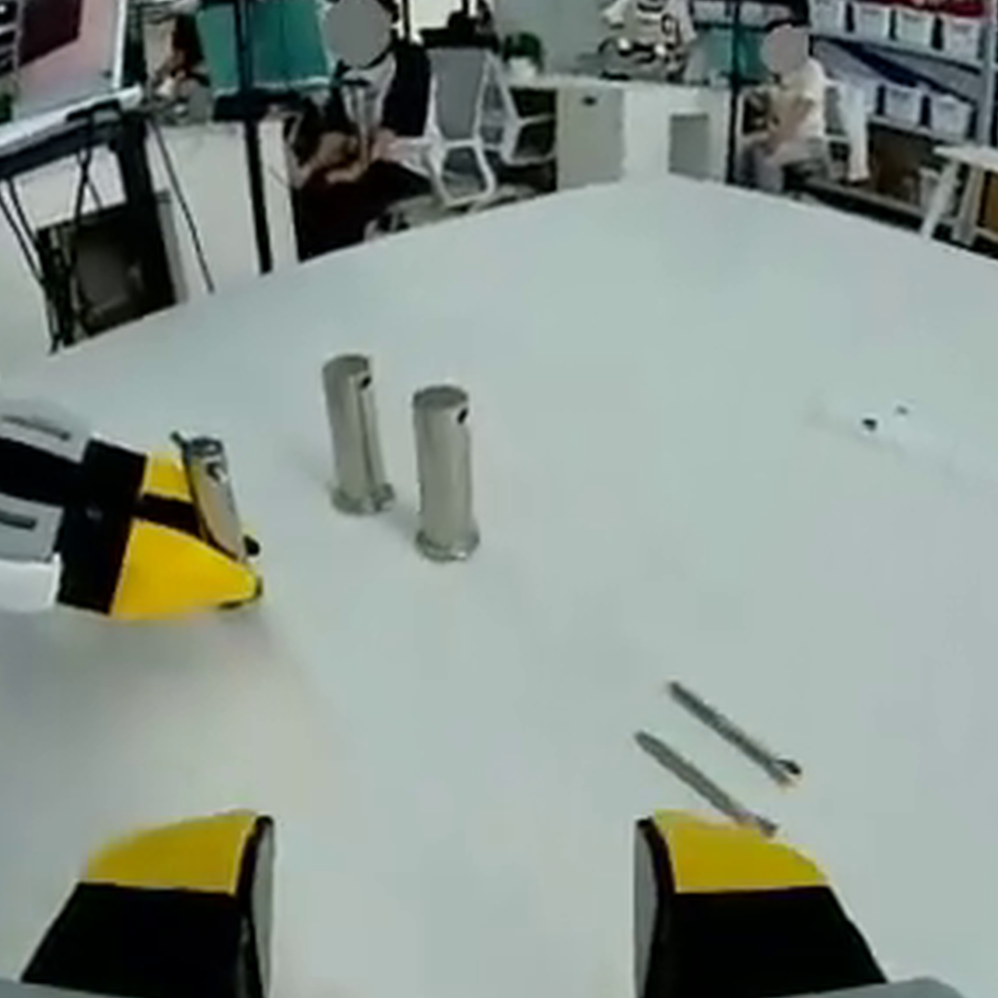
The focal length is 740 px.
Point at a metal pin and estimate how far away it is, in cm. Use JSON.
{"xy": [348, 376], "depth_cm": 28.7}
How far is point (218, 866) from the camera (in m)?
0.09
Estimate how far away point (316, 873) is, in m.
0.18
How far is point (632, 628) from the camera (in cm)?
25.1
